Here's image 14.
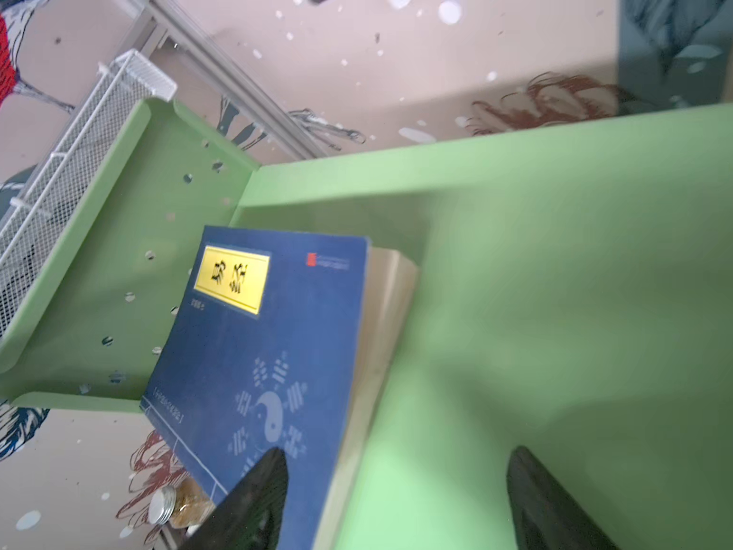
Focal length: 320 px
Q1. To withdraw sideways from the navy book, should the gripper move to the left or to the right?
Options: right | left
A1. right

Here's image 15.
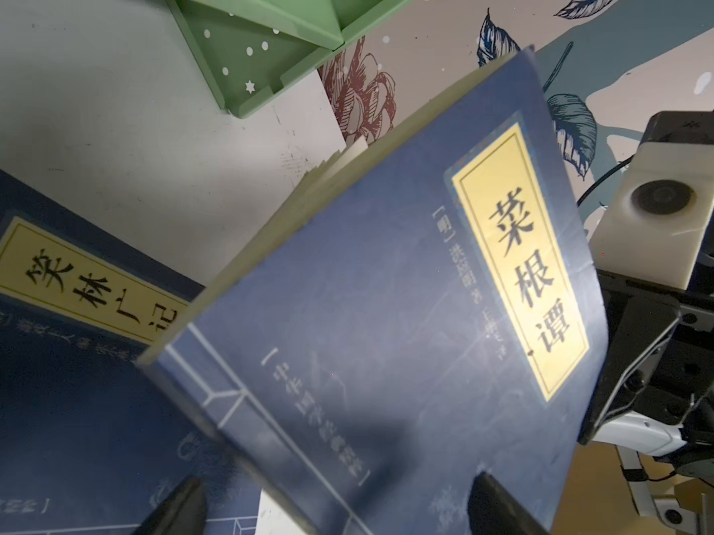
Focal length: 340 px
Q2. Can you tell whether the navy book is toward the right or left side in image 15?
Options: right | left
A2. left

